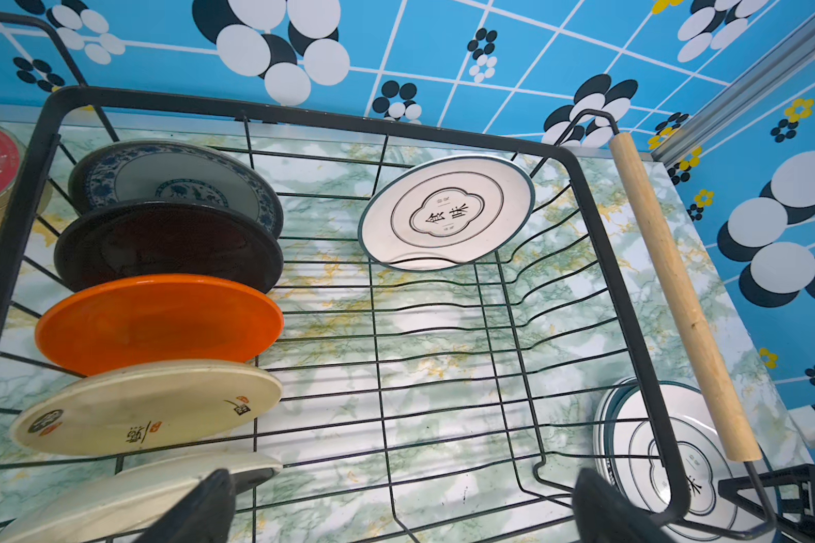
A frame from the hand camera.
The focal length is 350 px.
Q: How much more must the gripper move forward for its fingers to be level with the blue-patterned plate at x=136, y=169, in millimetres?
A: 213
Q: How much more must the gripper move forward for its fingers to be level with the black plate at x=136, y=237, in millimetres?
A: 178
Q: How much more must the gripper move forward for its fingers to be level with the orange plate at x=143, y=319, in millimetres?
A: 147
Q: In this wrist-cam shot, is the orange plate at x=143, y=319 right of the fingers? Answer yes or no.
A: no
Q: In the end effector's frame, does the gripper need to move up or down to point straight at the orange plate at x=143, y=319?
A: down
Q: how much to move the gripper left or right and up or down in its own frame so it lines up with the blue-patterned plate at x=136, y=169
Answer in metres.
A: left 0.198 and up 0.045
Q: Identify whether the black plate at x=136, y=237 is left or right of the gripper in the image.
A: left
